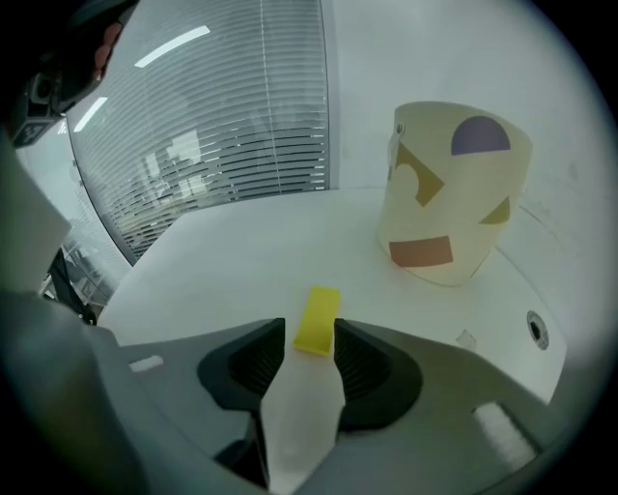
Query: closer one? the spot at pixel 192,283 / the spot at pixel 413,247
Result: spot at pixel 413,247
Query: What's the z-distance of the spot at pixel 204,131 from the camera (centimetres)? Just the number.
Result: 30.3
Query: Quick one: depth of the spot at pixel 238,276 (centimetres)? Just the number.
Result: 18.4
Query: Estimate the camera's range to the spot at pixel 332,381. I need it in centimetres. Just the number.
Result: 9.0
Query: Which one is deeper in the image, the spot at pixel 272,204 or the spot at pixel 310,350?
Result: spot at pixel 272,204
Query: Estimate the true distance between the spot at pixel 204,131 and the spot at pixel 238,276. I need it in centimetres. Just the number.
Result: 45.1
